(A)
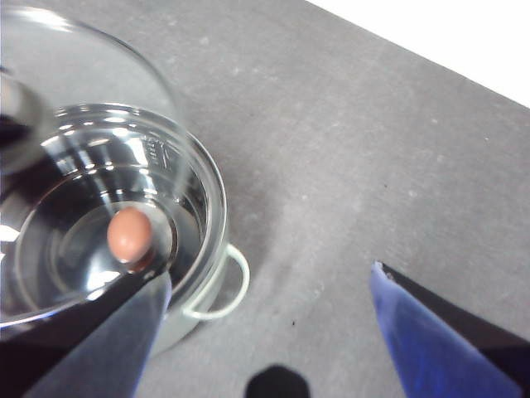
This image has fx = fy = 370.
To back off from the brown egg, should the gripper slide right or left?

right

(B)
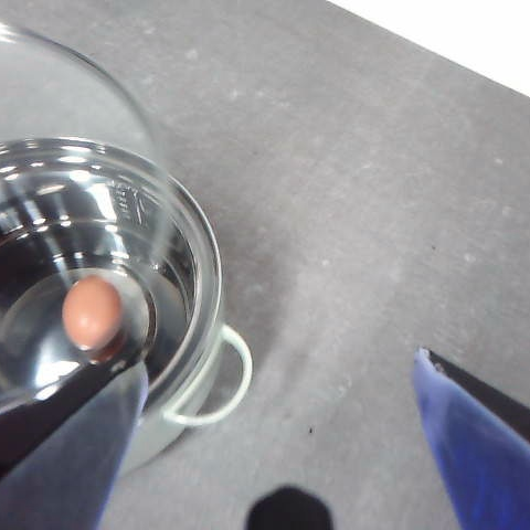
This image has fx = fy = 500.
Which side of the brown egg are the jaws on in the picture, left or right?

right

